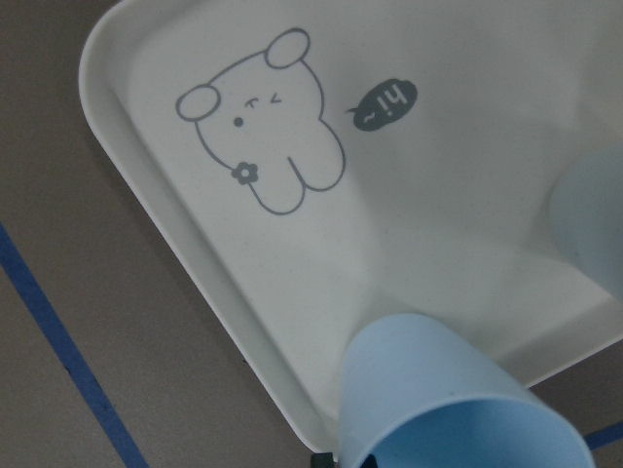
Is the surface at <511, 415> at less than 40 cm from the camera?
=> yep
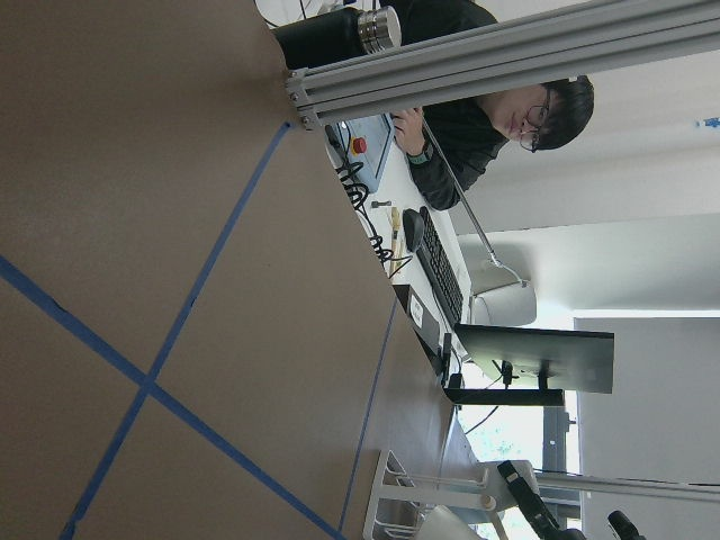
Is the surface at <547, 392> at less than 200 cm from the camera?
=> yep
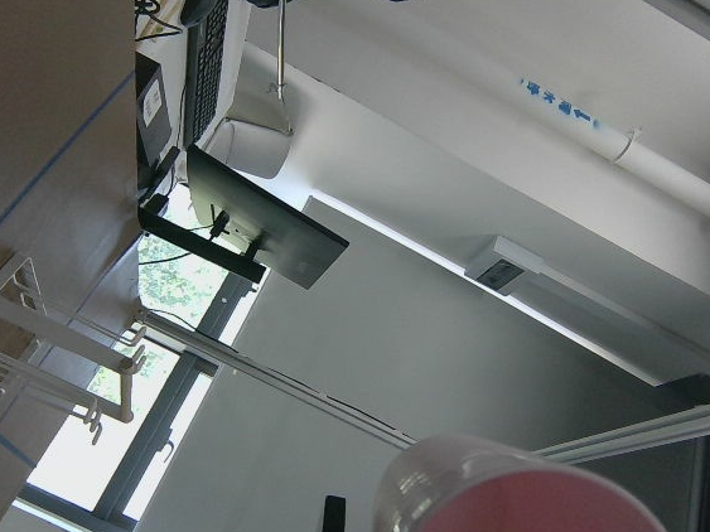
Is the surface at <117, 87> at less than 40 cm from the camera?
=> nope
